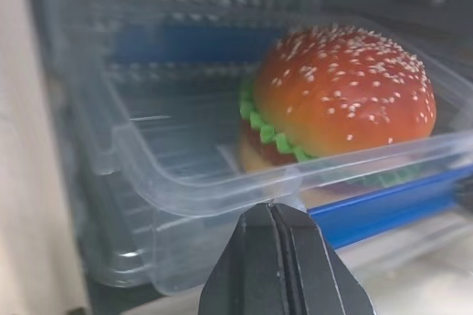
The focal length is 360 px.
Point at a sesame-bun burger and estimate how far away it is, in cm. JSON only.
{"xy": [336, 89], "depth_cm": 16.2}
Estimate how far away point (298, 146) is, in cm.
17.5
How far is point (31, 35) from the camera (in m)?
0.079
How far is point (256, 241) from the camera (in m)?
0.074
